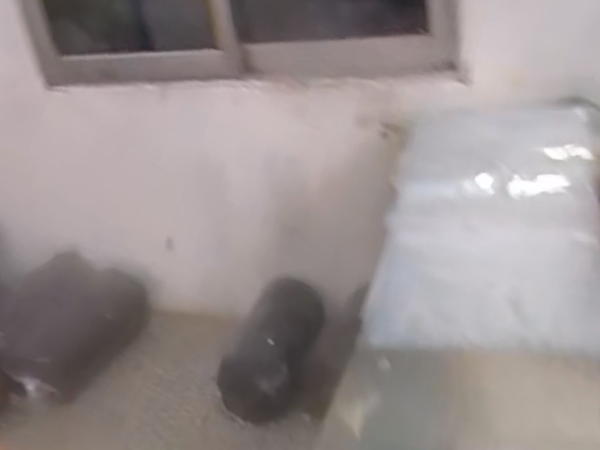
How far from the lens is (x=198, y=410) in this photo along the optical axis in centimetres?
171.6

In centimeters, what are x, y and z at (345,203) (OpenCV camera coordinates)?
(12.5, -6.0, 171.9)

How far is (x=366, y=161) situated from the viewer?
5.251 ft

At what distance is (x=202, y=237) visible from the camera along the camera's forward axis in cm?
198.1

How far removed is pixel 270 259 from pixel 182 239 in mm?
290

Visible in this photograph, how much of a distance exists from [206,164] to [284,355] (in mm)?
601

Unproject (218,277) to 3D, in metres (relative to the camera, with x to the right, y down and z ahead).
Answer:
(-0.252, 0.163, 2.001)

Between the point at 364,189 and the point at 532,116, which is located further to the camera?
the point at 364,189

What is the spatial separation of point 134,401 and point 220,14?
3.534 feet

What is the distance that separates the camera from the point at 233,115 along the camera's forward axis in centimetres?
172.6

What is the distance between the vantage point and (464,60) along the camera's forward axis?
1692 mm

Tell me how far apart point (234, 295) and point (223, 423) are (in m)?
0.450

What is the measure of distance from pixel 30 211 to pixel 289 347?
0.994 meters

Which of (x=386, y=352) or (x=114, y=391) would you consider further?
(x=114, y=391)

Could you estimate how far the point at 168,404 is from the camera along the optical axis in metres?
1.760

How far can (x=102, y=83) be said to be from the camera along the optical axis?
184.9cm

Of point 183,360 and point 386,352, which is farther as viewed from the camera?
point 183,360

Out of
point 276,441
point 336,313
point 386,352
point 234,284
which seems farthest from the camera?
point 234,284

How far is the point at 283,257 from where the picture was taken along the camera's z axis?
1.896m

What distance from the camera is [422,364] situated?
818 millimetres

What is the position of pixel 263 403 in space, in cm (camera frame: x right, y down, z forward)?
(-9.3, 45.9, 164.7)

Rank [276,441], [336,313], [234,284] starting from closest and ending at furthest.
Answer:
[276,441] → [336,313] → [234,284]

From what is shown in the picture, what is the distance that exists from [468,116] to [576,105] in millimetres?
249
